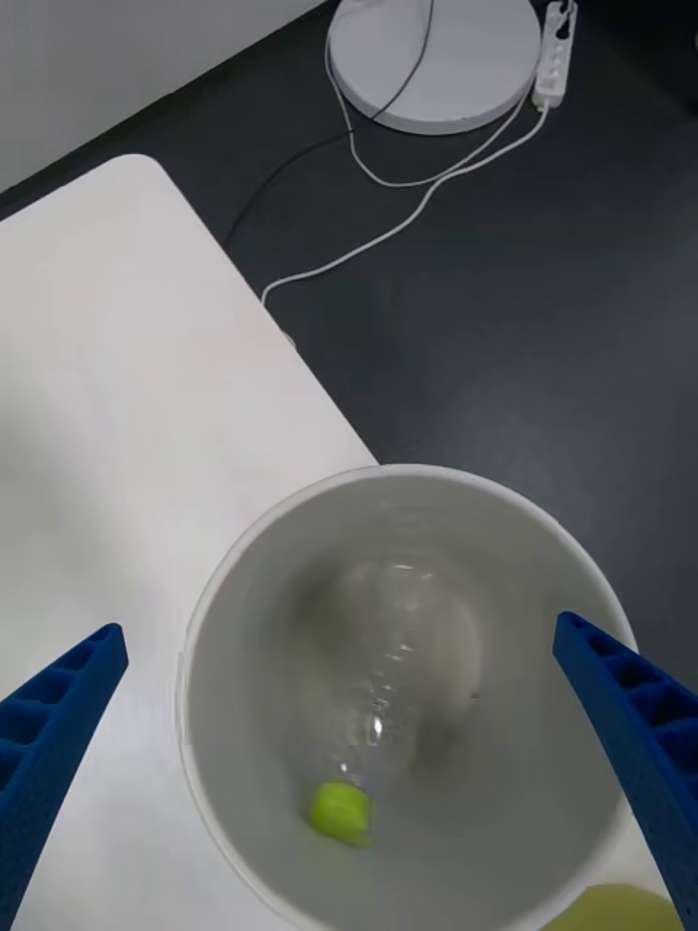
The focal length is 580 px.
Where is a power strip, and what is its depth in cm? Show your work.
Location: (559, 34)
Edge pixels: (541, 51), (570, 56)
Apparent span = √((570 - 541)² + (56 - 51)²) = 29 px
True span ≈ 7.5 cm
Distance from the camera = focal length · true span / apparent span = 580 · 7.5 / 29 = 150.0 cm
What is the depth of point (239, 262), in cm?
141.8
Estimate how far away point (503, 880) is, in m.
0.253
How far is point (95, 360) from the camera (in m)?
0.548
